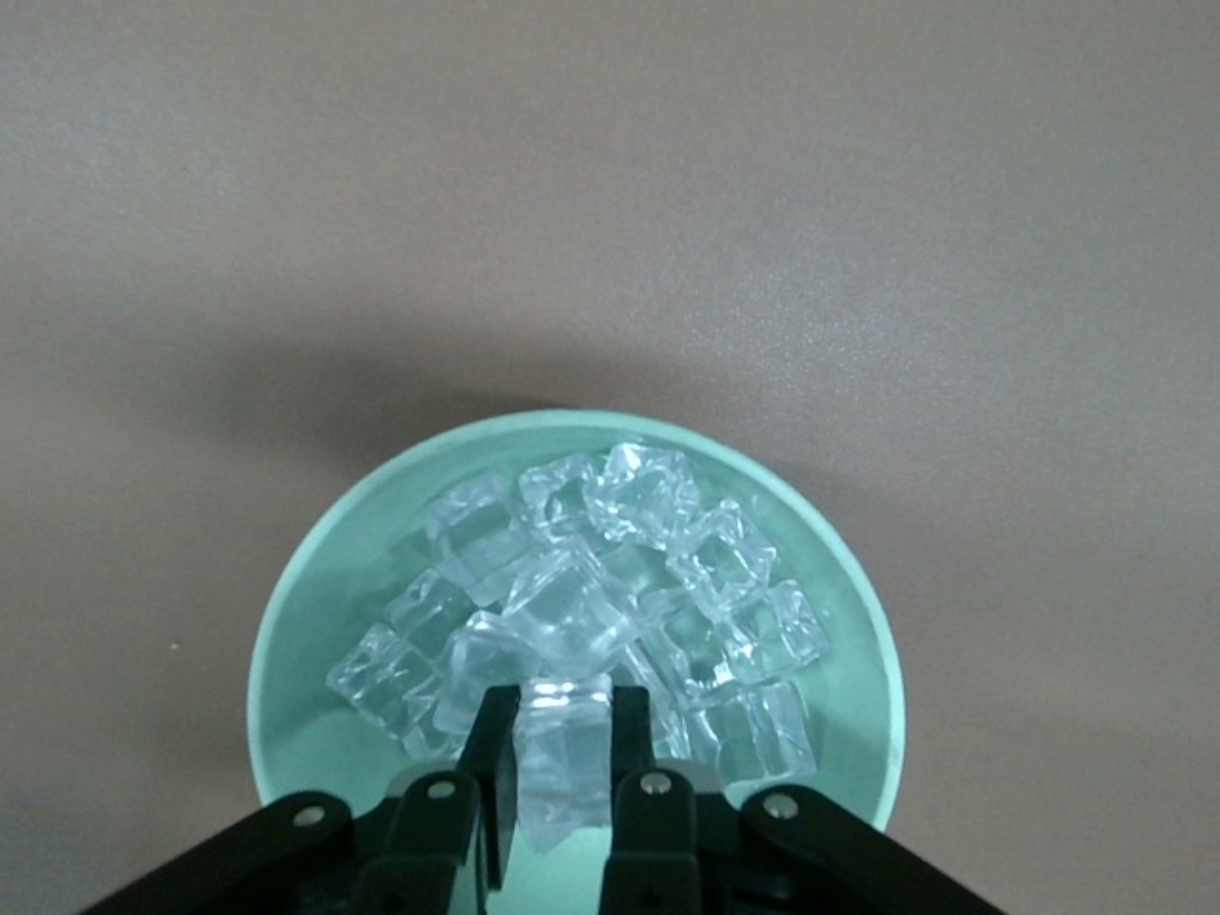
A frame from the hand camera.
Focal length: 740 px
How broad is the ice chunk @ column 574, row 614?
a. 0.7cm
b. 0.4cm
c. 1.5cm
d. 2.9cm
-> d.
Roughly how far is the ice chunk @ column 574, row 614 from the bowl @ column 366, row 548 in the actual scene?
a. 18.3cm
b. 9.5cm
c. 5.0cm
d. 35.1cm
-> c.
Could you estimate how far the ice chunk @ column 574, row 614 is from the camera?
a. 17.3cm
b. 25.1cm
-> a.
